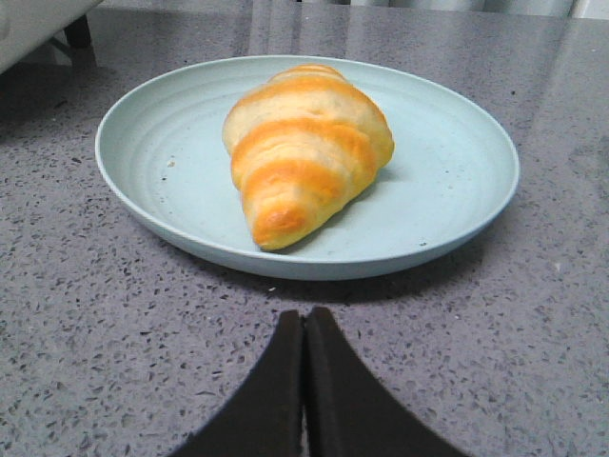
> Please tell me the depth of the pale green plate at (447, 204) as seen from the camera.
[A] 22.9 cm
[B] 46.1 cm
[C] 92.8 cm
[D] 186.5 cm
[A] 22.9 cm
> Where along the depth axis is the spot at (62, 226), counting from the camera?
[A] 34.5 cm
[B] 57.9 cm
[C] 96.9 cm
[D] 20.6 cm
[D] 20.6 cm
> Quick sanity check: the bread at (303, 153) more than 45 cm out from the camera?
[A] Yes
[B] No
[B] No
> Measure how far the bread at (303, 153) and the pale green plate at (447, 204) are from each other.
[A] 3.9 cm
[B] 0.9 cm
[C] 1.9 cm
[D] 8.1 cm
[D] 8.1 cm
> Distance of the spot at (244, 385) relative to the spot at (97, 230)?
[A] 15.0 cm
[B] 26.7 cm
[A] 15.0 cm
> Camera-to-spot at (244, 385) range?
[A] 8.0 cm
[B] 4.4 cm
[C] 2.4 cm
[A] 8.0 cm
